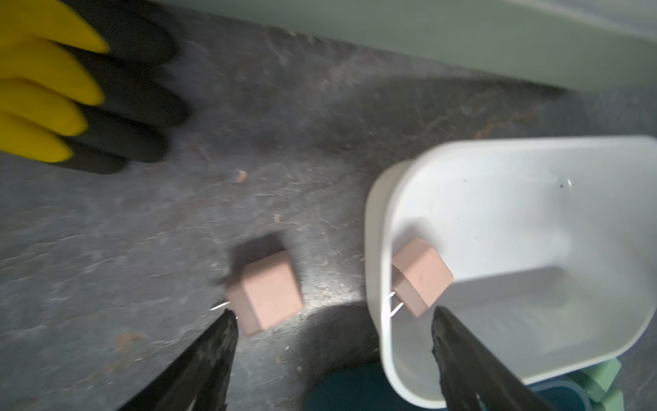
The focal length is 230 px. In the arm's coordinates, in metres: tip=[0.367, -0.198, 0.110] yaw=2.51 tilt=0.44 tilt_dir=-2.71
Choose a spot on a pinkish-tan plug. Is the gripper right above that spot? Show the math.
Pinkish-tan plug: at (423, 277)
Spot straight below the gripper: (304, 256)
Gap right in the image ≈ 0.089 m
Gap up in the image ≈ -0.014 m
Image right, in the arm's axes = (cos(yaw), sin(yaw)) = (cos(2.51), sin(2.51)) = (-0.807, 0.590)
Image up, in the arm's axes = (-sin(yaw), cos(yaw)) = (-0.590, -0.807)
Move = gap right · image right + gap up · image up = 0.089 · (-0.807, 0.590) + (-0.014) · (-0.590, -0.807) = (-0.064, 0.064) m
Goal = tip + move = (0.367, -0.198) + (-0.064, 0.064) = (0.303, -0.134) m
Distance to move = √((-0.064)² + 0.064²) = 0.091 m
Lined up (within 0.02 m)? 0.091 ≥ 0.02, so no
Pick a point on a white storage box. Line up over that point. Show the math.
White storage box: at (535, 214)
Spot straight below the gripper: (304, 256)
Gap right in the image ≈ 0.226 m
Gap up in the image ≈ 0.024 m
Image right, in the arm's axes = (cos(yaw), sin(yaw)) = (cos(2.51), sin(2.51)) = (-0.807, 0.590)
Image up, in the arm's axes = (-sin(yaw), cos(yaw)) = (-0.590, -0.807)
Move = gap right · image right + gap up · image up = 0.226 · (-0.807, 0.590) + 0.024 · (-0.590, -0.807) = (-0.197, 0.114) m
Goal = tip + move = (0.367, -0.198) + (-0.197, 0.114) = (0.170, -0.084) m
Distance to move = √((-0.197)² + 0.114²) = 0.228 m
Lined up to begin with (within 0.02 m)? 0.228 ≥ 0.02, so no
